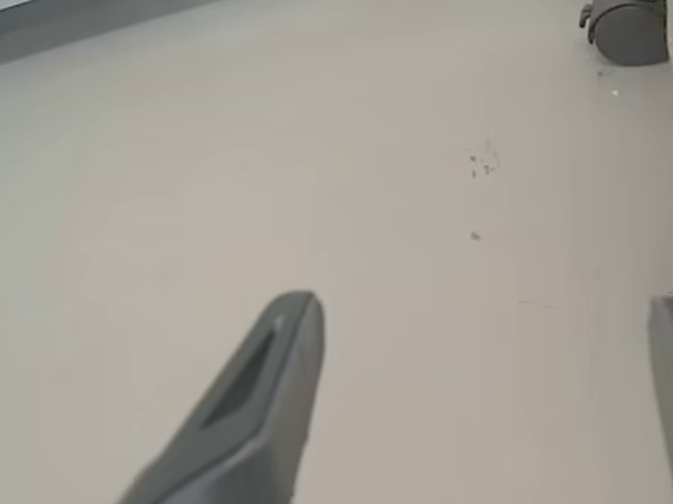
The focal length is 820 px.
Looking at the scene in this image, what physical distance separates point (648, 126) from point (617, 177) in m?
0.044

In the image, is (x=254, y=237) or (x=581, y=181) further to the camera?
(x=254, y=237)

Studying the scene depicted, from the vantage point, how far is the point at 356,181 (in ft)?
1.812

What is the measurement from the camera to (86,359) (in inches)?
21.82

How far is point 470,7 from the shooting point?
24.01 inches

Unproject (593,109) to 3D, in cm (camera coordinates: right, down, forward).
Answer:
(16.6, -9.2, 51.1)

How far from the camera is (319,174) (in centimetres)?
56.9

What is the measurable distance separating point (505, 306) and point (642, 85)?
179 millimetres

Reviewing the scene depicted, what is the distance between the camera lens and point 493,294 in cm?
46.2

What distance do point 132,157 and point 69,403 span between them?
0.665 ft

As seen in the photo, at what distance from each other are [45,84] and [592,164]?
1.630 feet

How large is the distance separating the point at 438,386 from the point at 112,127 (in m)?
0.375

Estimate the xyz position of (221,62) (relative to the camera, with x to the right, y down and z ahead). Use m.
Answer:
(-0.090, -0.154, 0.682)

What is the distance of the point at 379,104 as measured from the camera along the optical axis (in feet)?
1.920

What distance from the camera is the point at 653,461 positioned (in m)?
0.376

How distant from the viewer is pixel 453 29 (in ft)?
1.977

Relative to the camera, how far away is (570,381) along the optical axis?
16.38 inches

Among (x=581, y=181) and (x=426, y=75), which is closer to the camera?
(x=581, y=181)

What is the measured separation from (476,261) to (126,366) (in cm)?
23.1

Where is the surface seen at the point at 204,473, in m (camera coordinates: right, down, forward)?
(-0.013, 0.022, 0.084)
